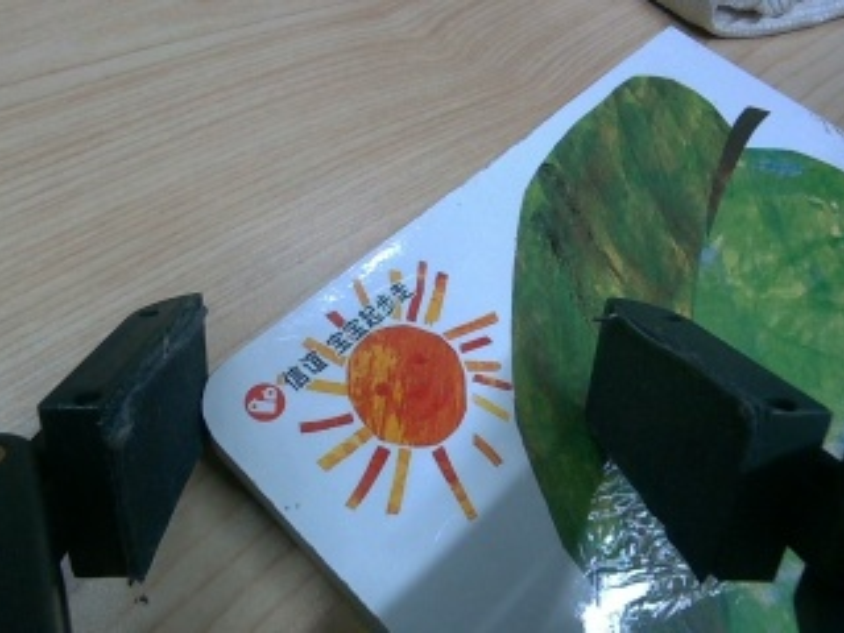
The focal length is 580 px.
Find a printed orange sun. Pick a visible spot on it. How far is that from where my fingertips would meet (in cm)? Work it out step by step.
Where the fingertips would meet: pixel (396, 355), depth ~ 11.4 cm
Printed orange sun: pixel (412, 386), depth ~ 10.3 cm
Ahead = object depth - fingertip depth = 10.3 - 11.4 = -1.1 cm
Right of the fingertips ~ 0.2 cm
Down from the fingertips ~ 0.5 cm
Straight-line distance = sqrt(ahead**2 + right**2 + down**2) = sqrt((-1.1)**2 + 0.2**2 + 0.5**2) = 1.2 cm
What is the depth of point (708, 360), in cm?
7.3
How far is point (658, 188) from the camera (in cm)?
13.5
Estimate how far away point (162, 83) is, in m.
0.148
